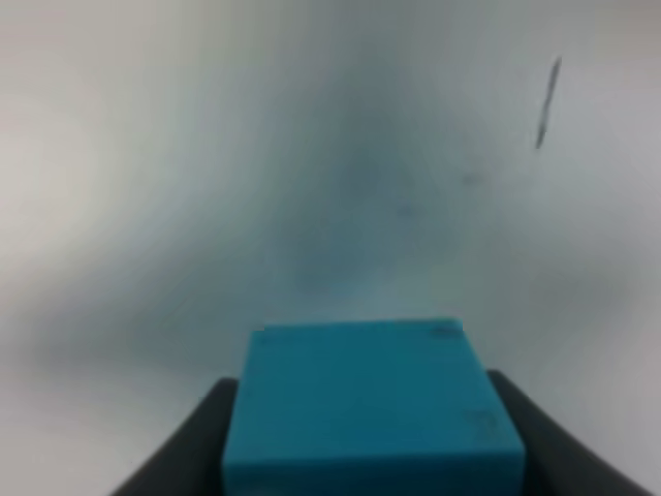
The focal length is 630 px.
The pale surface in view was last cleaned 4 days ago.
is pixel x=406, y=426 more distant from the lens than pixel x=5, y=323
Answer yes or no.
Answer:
No.
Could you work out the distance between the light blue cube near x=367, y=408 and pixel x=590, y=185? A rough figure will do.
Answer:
95 mm.
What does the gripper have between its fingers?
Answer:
A teal block
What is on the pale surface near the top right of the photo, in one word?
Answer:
Line
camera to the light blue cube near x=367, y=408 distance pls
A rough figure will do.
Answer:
104 mm.
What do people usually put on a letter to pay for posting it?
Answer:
A postage stamp
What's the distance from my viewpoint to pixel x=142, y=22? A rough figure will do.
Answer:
130 mm.
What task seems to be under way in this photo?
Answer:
The robot seems to be picking up or moving a block.
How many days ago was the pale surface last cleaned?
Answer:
The pale surface was last cleaned 4 days ago.
